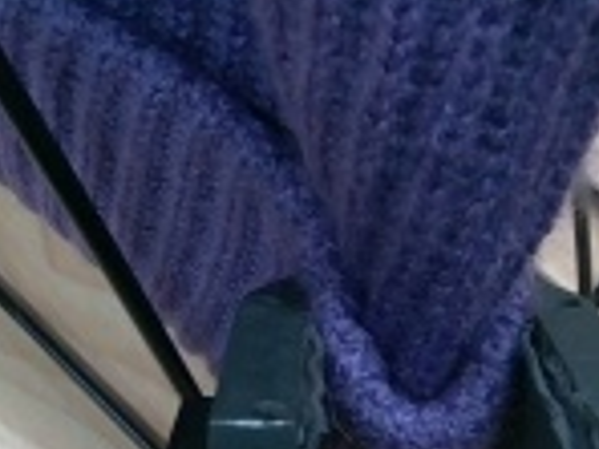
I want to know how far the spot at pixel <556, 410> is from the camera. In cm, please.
7.9 centimeters.
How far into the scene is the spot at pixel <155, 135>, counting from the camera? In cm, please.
10.1 centimeters.
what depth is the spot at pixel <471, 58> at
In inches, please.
2.4 inches.
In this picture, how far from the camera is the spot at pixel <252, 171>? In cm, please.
9.0 centimeters.
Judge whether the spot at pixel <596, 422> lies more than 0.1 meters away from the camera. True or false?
False.
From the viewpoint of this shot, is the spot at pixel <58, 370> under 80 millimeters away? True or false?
False.
